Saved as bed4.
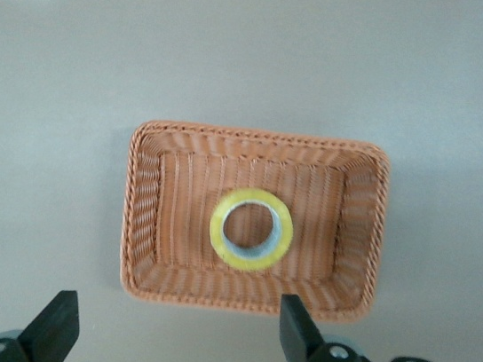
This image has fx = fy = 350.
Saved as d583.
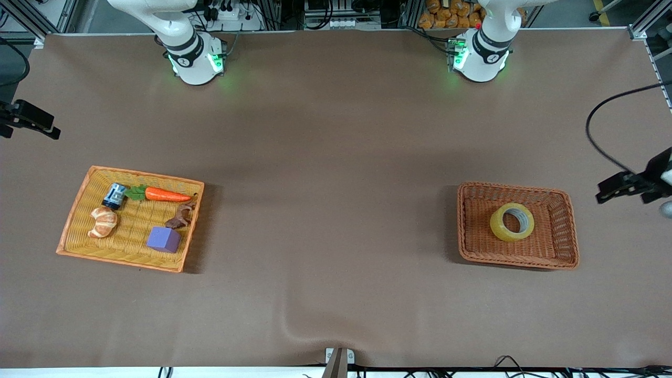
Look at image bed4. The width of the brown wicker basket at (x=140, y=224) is 244 mm.
